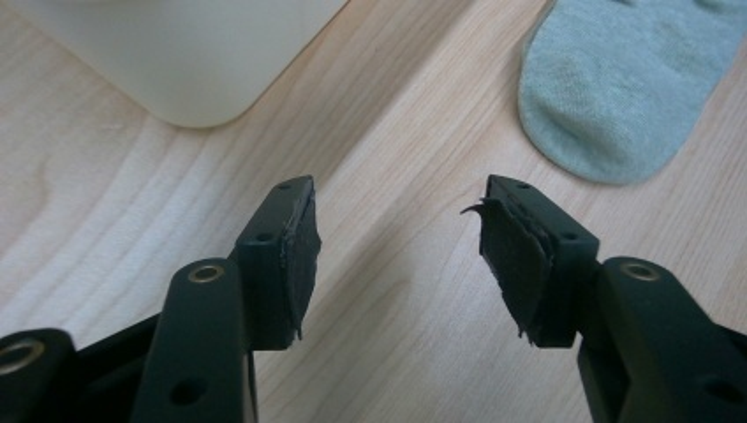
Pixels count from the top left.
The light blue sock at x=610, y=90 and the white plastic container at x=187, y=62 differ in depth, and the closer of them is the white plastic container.
